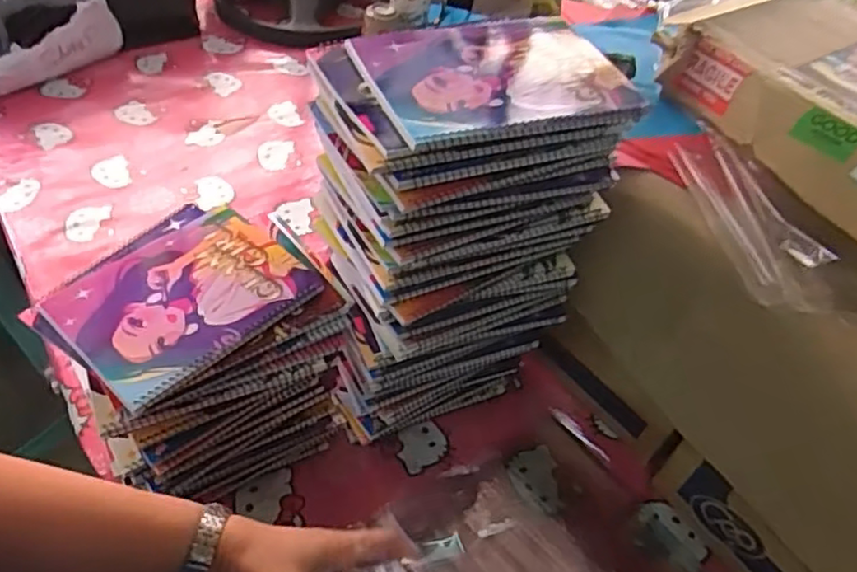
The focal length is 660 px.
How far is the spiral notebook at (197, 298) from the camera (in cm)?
59.6
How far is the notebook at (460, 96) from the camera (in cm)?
52.2
